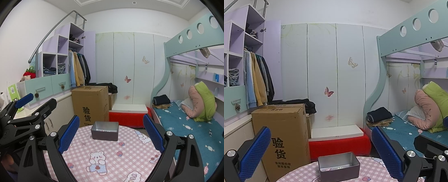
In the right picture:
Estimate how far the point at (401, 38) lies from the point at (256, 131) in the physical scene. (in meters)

About 1.720 m apart.

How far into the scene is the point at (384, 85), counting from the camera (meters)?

Depth: 1.793 m.

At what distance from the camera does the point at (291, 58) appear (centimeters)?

Roughly 159.6 cm.

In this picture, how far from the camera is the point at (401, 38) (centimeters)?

117.4 cm.

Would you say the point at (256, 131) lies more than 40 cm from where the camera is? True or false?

True.

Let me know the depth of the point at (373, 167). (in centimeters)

Maybe 44.4 cm.

